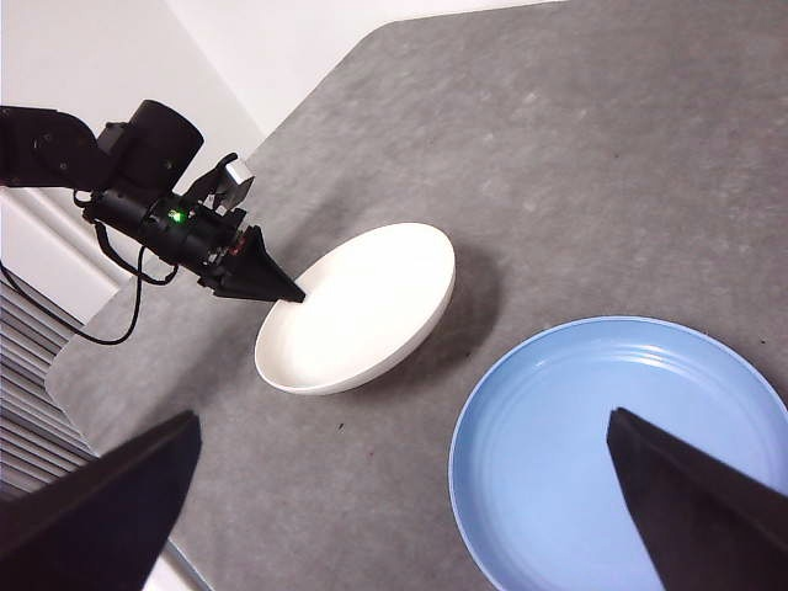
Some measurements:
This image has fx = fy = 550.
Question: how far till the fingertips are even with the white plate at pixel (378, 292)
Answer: 375 mm.

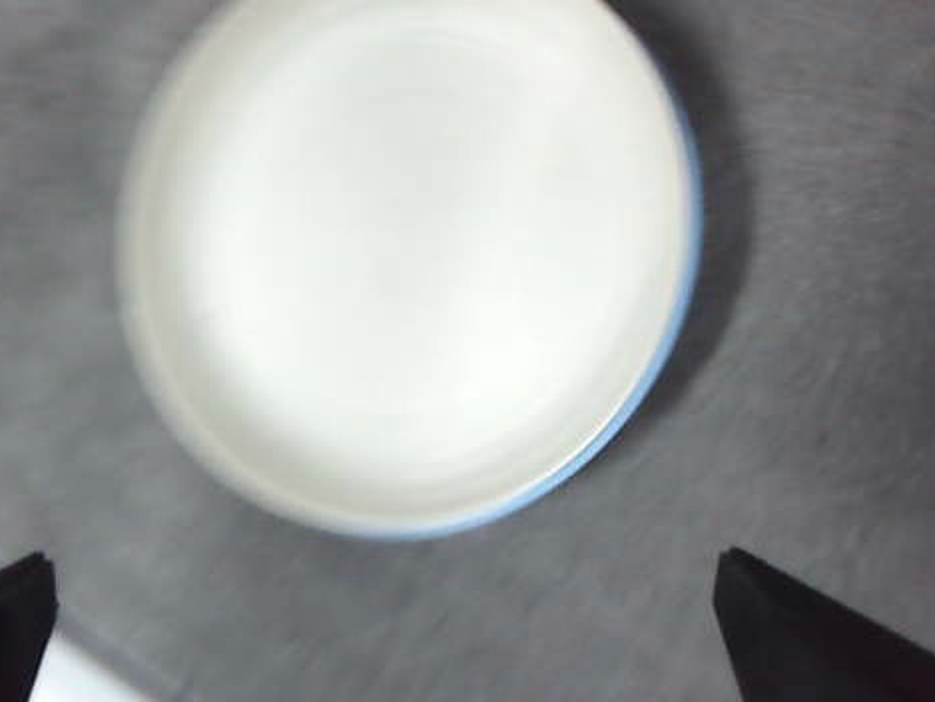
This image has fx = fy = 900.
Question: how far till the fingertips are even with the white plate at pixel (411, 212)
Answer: 217 mm.

